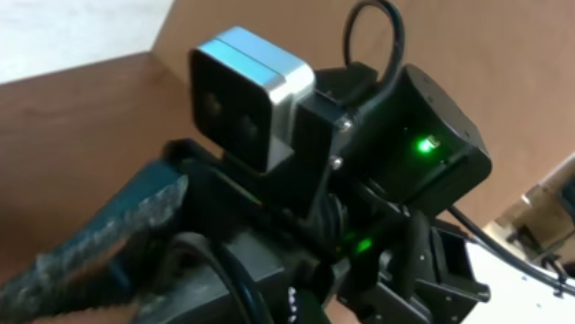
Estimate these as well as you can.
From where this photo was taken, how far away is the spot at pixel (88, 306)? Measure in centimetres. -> 16.7 centimetres.
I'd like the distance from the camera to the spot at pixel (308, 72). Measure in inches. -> 5.9 inches.
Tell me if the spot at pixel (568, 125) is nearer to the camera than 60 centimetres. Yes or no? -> No.
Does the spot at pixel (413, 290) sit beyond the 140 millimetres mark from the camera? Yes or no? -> Yes.
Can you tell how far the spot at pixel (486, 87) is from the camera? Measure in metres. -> 0.803 metres.
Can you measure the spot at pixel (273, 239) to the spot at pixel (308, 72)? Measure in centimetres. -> 6.7 centimetres.
